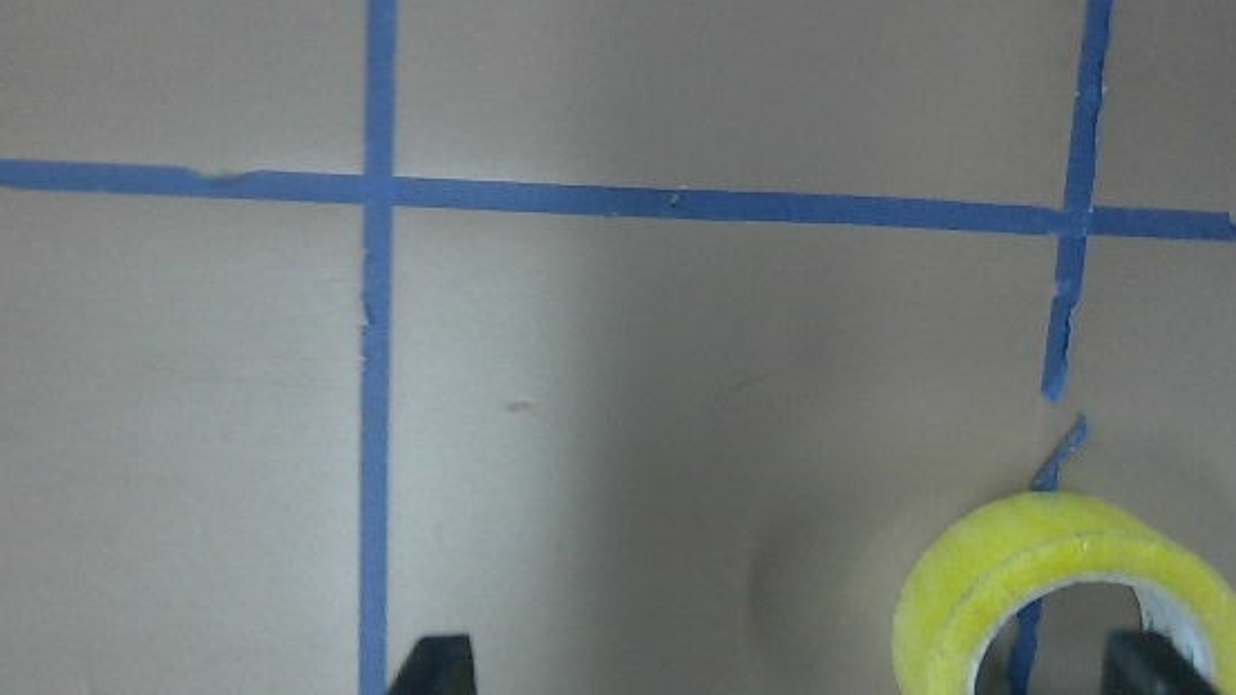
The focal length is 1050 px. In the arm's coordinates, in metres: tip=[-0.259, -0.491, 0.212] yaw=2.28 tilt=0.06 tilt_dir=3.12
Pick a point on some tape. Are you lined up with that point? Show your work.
Tape: pixel (1033, 544)
Where the gripper would land: (731, 419)
Error right in the image ≈ 0.095 m
Error up in the image ≈ -0.035 m
Image right, in the arm's axes = (cos(yaw), sin(yaw)) = (cos(2.28), sin(2.28)) = (-0.651, 0.759)
Image up, in the arm's axes = (-sin(yaw), cos(yaw)) = (-0.759, -0.651)
Move = error right * image right + error up * image up = 0.095 * (-0.651, 0.759) + (-0.035) * (-0.759, -0.651) = (-0.035, 0.095) m
Goal = tip + move = (-0.259, -0.491) + (-0.035, 0.095) = (-0.294, -0.396) m
Distance to move = sqrt((-0.035)^2 + 0.095^2) = 0.101 m
Lined up (within 0.02 m)? 0.101 >= 0.02, so no
